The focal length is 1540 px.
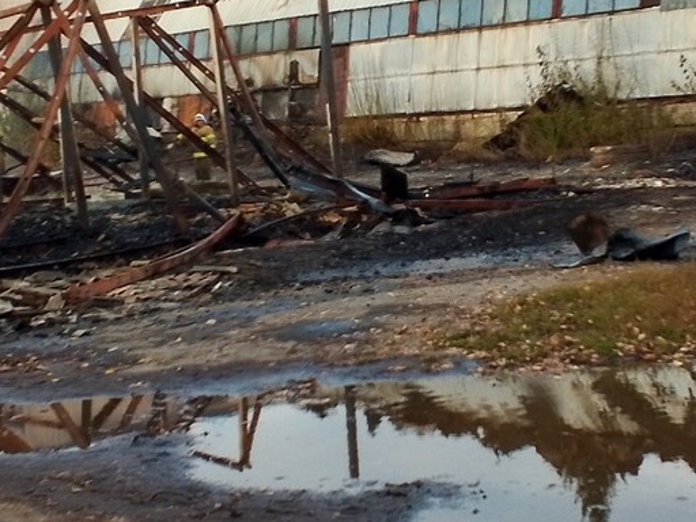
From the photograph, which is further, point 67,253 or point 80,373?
point 67,253

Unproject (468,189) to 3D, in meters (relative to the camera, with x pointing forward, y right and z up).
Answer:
(18.88, 1.48, 0.88)

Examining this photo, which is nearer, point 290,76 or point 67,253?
point 67,253

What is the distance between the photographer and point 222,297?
13314 mm

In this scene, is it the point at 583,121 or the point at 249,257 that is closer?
the point at 249,257

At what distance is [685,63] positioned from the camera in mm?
25570

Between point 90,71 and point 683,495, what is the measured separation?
40.0ft

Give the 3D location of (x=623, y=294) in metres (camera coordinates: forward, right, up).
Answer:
(10.67, 1.92, -0.23)

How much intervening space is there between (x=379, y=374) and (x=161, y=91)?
29608 mm

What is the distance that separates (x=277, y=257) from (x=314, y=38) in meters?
19.8

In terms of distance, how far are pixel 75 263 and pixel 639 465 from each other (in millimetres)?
8909

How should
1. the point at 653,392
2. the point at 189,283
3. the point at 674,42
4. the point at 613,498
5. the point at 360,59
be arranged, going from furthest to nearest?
the point at 360,59, the point at 674,42, the point at 189,283, the point at 653,392, the point at 613,498

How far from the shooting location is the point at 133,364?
10.6 meters

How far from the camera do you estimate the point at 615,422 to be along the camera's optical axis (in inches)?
322

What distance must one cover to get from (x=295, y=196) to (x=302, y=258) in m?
3.16

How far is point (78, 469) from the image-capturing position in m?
7.85

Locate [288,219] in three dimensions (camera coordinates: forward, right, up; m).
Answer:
(16.75, -0.64, 0.45)

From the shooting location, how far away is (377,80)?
32.5 m

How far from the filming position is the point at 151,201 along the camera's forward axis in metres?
19.1

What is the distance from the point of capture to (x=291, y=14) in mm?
35056

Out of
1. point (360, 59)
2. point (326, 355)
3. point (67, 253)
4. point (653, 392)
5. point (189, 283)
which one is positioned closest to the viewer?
point (653, 392)

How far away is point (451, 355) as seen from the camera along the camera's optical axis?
995 centimetres

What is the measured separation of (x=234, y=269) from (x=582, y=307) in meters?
4.53
